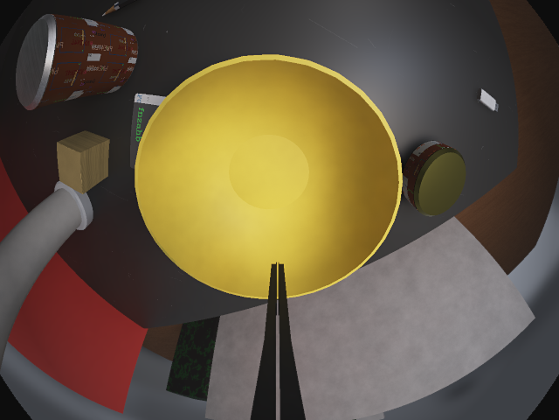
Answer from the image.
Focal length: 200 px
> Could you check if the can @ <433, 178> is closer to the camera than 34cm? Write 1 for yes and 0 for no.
1
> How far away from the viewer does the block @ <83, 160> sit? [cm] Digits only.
13.3
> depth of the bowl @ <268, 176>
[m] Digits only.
0.196
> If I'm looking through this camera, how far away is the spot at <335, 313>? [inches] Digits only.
21.5
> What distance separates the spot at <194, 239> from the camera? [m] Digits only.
0.182
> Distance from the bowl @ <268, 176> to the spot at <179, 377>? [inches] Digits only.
84.1
